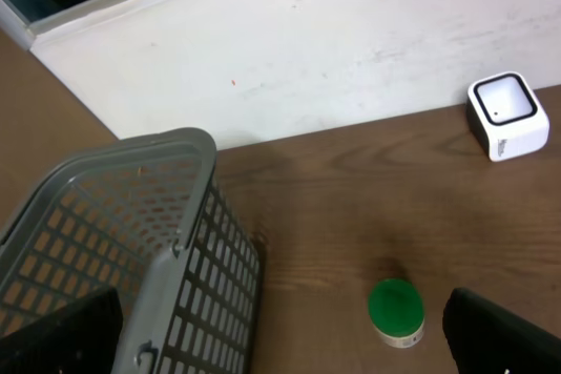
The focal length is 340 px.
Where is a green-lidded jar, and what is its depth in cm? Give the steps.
Position in the image: (395, 300)
Edge pixels: (369, 313), (423, 313)
Size in pixels = 423 - 369 = 54 px
Real size ≈ 6.4 cm
Depth = focal length × real size / size in pixels = 340 × 6.4 / 54 = 40.3 cm
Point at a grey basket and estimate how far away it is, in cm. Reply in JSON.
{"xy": [124, 223], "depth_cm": 57.8}
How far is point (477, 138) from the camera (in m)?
0.591
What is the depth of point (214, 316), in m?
0.393
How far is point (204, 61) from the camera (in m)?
0.640
